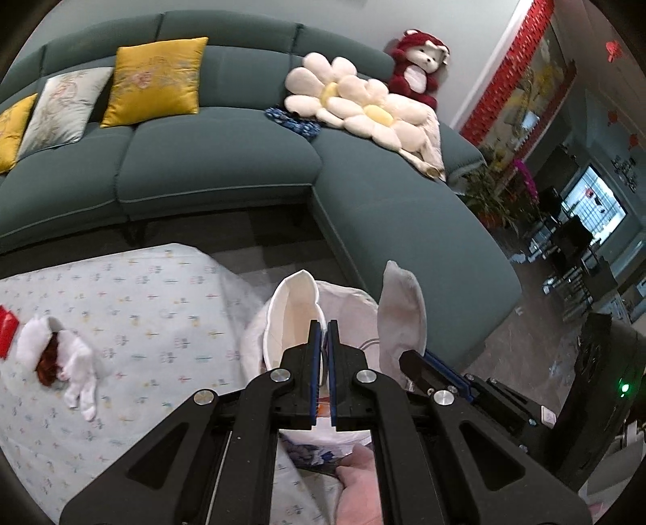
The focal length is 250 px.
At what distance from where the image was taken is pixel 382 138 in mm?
1028

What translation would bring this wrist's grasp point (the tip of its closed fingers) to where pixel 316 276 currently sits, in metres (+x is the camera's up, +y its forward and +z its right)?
(-0.022, 0.882, -0.032)

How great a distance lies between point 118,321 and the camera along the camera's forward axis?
0.263 meters

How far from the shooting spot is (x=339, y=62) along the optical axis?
3.347 ft

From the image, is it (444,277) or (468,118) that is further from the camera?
(468,118)

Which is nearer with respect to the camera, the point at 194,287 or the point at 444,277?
the point at 194,287

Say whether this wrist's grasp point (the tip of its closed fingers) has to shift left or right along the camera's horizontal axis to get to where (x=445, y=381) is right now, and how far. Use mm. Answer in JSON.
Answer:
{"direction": "right", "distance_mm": 76}

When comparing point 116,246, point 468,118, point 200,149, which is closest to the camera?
point 200,149

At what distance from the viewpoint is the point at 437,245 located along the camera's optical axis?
70.9 centimetres

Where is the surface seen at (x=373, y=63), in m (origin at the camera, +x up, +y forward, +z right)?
(1.216, 1.137, 0.302)

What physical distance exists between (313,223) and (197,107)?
0.766 metres

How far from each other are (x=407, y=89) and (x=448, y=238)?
1136 mm

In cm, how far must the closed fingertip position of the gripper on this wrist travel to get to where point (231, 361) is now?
23.4

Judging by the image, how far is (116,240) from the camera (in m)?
0.755

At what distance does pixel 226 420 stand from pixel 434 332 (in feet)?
1.903

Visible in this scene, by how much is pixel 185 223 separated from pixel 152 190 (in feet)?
1.216

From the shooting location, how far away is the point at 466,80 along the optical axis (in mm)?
1089

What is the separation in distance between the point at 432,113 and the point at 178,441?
1485 millimetres

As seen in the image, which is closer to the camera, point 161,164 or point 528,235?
point 161,164

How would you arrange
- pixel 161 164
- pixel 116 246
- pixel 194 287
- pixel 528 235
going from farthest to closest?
pixel 528 235 > pixel 116 246 > pixel 161 164 > pixel 194 287

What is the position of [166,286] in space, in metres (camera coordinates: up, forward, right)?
(-0.038, 0.329, -0.246)

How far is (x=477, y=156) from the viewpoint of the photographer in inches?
45.14

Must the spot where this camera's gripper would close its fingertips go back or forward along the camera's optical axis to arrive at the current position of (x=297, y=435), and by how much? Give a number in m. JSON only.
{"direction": "forward", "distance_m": 0.111}

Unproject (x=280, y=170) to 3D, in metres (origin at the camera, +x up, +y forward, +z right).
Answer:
(0.302, 0.771, -0.143)

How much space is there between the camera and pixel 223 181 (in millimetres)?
686

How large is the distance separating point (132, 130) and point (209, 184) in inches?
18.94

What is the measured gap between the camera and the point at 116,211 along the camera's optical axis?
56.7cm
